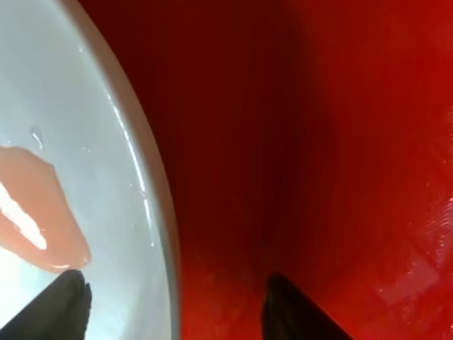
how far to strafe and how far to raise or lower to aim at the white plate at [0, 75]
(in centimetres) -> left: 4.0, then up: 3.7
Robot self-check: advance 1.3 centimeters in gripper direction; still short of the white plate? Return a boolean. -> True
